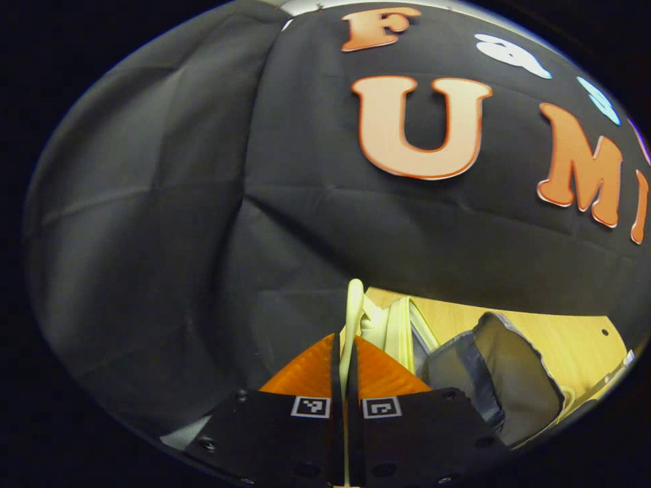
Could you work out the distance between the point at x=361, y=199 and the point at x=483, y=201?
(a) 155 mm
(b) 309 mm
b
Could you check which is nearer to the camera, the point at x=215, y=134 or the point at x=245, y=160?
(a) the point at x=215, y=134
(b) the point at x=245, y=160
a
From where this photo was taken, how far away is the point at x=483, y=201?
(a) 105 mm
(b) 408 mm
(c) 53 mm
(d) 207 mm
b
Distance of the point at x=215, y=134 relative to the point at x=245, y=160?
(a) 141 mm
(b) 265 mm
a
the depth at the point at x=453, y=271?
(a) 525 mm
(b) 357 mm
a
